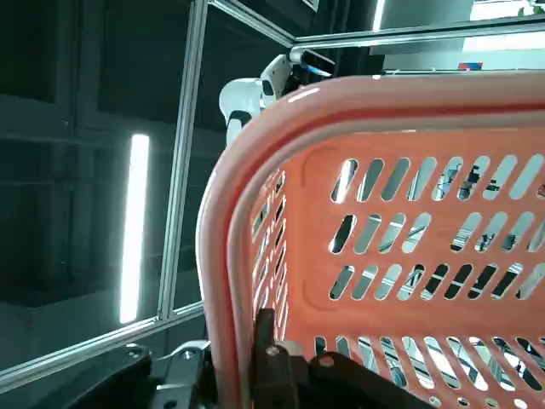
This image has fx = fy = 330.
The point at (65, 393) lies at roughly 88 mm from the camera.
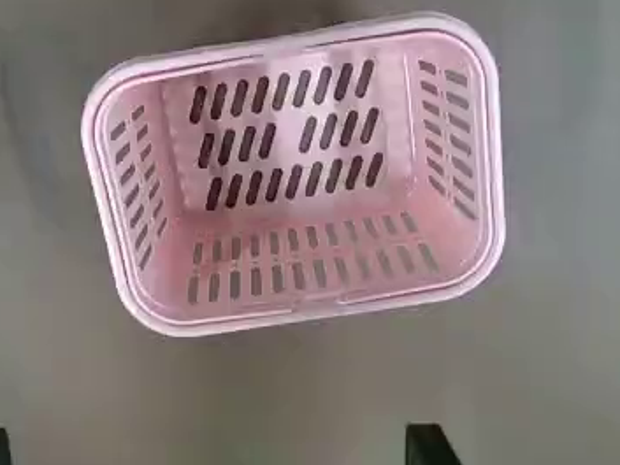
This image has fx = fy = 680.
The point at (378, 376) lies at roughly 693 mm from the camera.
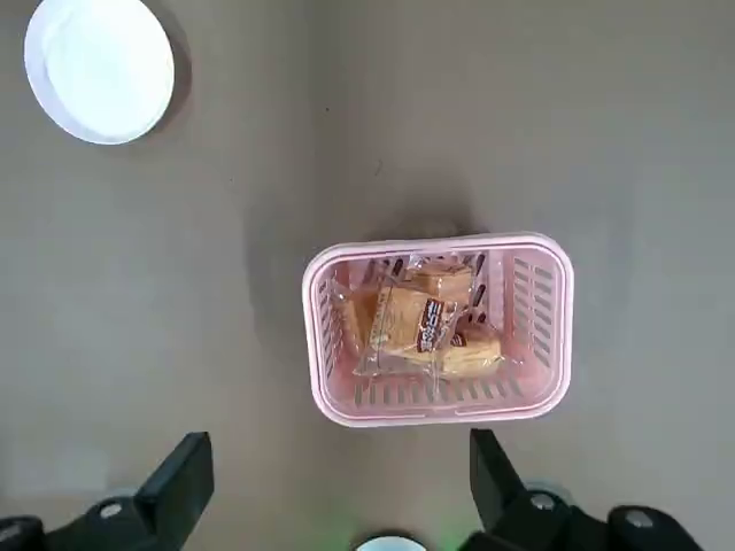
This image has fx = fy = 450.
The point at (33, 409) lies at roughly 662 mm from the camera.
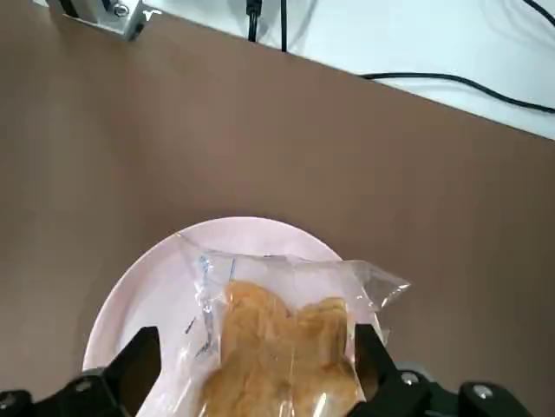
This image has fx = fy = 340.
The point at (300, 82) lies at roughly 293 mm from the camera.
